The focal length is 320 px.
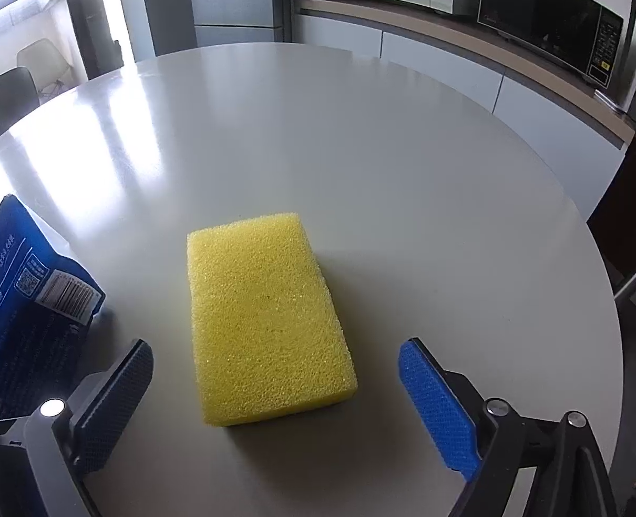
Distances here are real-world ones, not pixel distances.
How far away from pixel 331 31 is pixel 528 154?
3.069 ft

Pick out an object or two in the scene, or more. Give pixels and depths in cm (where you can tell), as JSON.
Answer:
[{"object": "counter", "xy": [383, 159], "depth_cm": 24.4}, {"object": "wrapper", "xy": [0, 322]}, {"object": "sponge", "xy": [268, 317], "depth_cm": 12.4}]

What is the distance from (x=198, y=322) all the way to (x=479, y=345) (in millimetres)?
136

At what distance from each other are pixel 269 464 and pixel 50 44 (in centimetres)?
254.8

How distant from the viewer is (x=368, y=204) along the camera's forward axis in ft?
0.688

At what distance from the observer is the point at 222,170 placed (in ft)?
0.747

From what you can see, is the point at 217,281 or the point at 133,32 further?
the point at 133,32

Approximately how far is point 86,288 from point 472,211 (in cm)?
24.6

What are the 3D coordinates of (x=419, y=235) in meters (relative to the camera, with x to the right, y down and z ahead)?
(0.063, -0.014, 0.195)

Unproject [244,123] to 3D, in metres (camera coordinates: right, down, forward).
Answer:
(-0.065, -0.125, 0.276)

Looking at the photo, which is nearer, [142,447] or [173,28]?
[142,447]

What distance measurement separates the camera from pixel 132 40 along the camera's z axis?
128.4cm

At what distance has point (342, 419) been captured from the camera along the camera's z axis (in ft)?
0.413

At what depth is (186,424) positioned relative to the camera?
0.387 feet

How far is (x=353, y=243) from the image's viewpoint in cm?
18.8

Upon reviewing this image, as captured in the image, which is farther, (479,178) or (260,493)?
(479,178)

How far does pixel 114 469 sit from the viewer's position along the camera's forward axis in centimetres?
9.8

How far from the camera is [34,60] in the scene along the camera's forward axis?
1.198 metres
